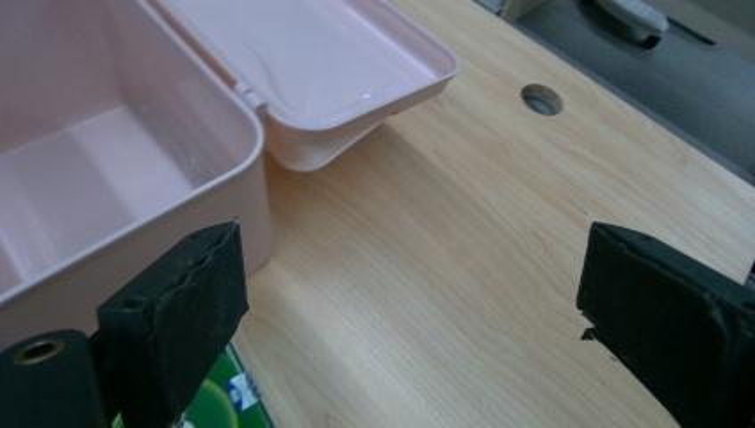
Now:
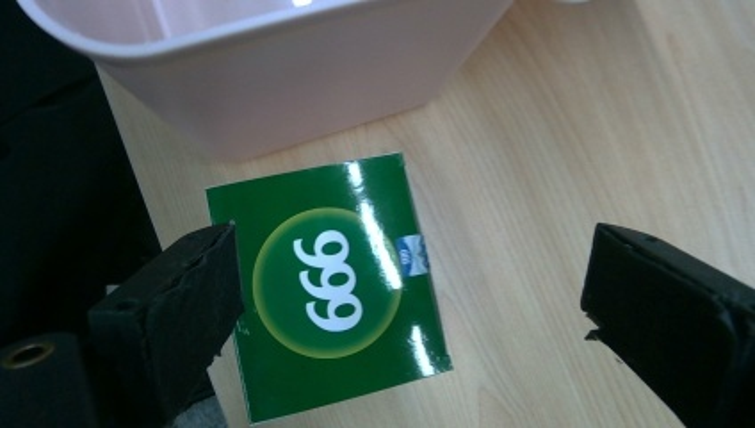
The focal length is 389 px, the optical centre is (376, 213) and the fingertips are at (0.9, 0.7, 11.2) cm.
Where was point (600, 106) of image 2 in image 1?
[406, 214]
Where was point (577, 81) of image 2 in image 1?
[382, 203]
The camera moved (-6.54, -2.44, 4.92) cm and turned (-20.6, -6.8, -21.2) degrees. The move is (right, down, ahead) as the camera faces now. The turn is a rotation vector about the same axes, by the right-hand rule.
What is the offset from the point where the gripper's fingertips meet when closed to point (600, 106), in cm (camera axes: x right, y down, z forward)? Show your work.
In image 1: (406, 214)
Lens distortion: small
Corrected for the turn = (406, 214) rotated by (20.6, 6.8, 21.2) degrees = (480, 91)
Shift in x = 480 - 600 = -120 px
Pixels from centre = 480 - 376 = 104 px
Depth = (focal length * move right - pixels from centre * move ahead) / shift = (389 * (-6.54) - 104 * 4.92) / (-120) = (-2544.06 - 511.68) / (-120) = -3055.74 / (-120) = 25.5 cm
Right of the camera ≈ 14.9 cm
Down from the camera ≈ -7.1 cm
From the fingertips = (right, down, depth) - fingertips = (14.9, -7.1, 25.5) - (0.9, 0.7, 11.2) = (14.0, -7.8, 14.3) cm
Would closing now pinch that exact spot? no
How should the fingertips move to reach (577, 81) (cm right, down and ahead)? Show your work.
In image 1: (382, 203)
Lens distortion: small
Corrected for the turn = (382, 203) rotated by (20.6, 6.8, 21.2) degrees = (461, 70)
Shift in x = 461 - 577 = -116 px
Pixels from centre = 461 - 376 = 85 px
Depth = (focal length * move right - pixels from centre * move ahead) / shift = (389 * (-6.54) - 85 * 4.92) / (-116) = (-2544.06 - 418.2) / (-116) = -2962.26 / (-116) = 25.5 cm
Right of the camera ≈ 13.3 cm
Down from the camera ≈ -8.8 cm
From the fingertips = (right, down, depth) - fingertips = (13.3, -8.8, 25.5) - (0.9, 0.7, 11.2) = (12.4, -9.5, 14.3) cm
Would closing now pinch that exact spot? no
